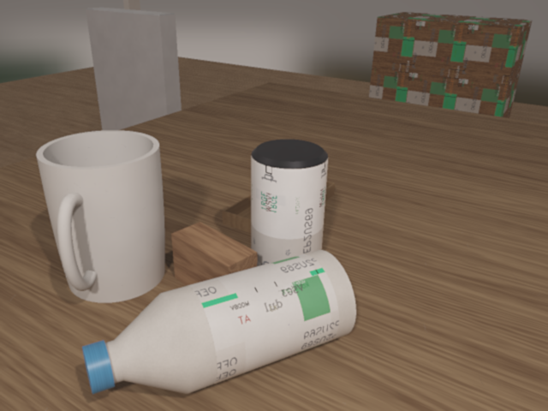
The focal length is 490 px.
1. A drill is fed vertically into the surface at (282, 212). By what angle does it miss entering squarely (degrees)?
90°
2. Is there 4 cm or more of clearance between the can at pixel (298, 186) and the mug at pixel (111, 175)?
yes
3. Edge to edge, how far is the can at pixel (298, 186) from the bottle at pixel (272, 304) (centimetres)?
2 cm
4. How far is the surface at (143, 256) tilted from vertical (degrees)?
3°
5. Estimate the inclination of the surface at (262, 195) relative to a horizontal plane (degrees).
90°
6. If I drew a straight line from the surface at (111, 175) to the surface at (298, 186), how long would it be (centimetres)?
15 cm
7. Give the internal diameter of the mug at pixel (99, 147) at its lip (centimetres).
9 cm
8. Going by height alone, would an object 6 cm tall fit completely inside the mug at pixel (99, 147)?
yes
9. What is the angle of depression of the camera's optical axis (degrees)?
26°
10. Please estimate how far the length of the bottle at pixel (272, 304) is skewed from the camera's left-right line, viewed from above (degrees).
28°
